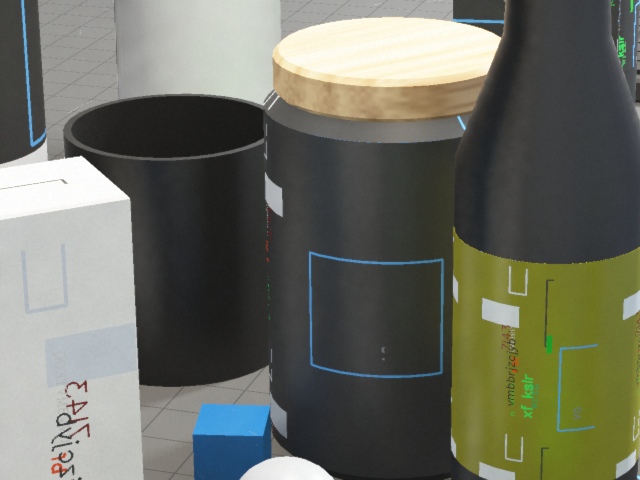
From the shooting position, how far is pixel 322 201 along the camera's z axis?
0.68 metres

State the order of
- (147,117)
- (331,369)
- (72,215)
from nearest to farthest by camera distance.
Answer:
(72,215)
(331,369)
(147,117)

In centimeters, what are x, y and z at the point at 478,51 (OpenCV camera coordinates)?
(5.4, -6.4, 69.7)

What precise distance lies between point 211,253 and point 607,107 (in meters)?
0.23

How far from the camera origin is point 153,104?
33.20 inches

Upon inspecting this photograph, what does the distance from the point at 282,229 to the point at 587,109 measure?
14.4cm

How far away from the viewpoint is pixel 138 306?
78.9 centimetres

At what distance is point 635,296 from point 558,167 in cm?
5.3

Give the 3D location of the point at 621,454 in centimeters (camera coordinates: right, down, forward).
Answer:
(9.4, 6.7, 63.7)

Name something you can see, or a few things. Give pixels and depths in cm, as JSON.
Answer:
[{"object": "block", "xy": [230, 440], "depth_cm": 70.5}]

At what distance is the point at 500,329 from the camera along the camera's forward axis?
618mm

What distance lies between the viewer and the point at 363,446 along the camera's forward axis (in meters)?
0.71

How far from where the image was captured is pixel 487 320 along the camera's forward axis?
2.034 ft

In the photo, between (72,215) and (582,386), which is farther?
(582,386)

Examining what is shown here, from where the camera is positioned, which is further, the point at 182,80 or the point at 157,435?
the point at 182,80

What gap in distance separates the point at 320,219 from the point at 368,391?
63 millimetres

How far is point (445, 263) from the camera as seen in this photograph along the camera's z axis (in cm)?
68.7

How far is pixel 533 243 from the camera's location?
1.979 ft
